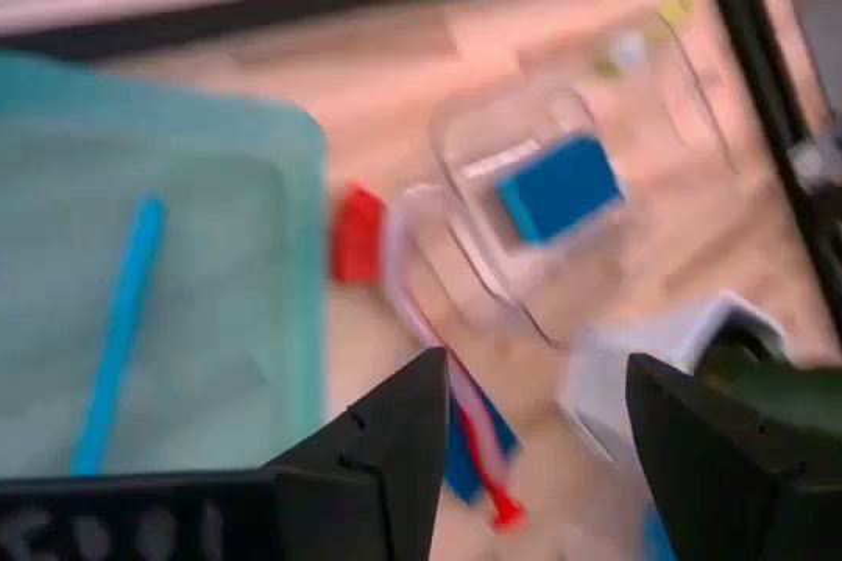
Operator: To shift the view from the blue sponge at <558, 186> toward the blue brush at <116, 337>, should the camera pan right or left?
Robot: Left.
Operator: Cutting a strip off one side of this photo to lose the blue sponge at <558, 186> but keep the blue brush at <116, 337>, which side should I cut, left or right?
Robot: Right.
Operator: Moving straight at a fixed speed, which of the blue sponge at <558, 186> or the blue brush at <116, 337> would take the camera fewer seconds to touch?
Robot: The blue brush.
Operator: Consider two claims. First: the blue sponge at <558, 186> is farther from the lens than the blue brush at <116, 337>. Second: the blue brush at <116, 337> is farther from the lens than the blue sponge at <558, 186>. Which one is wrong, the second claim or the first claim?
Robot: The second claim.
